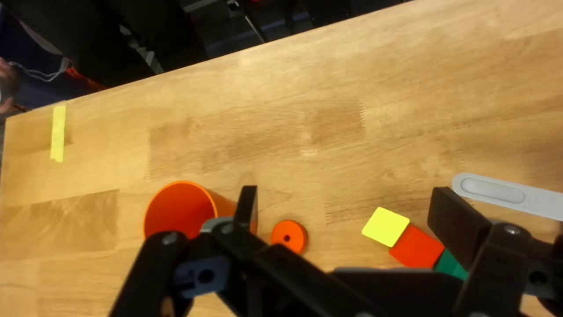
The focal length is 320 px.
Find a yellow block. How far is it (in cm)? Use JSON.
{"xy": [385, 227], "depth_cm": 27.8}
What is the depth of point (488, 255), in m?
0.094
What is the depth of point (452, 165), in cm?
30.1
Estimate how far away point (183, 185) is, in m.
0.295
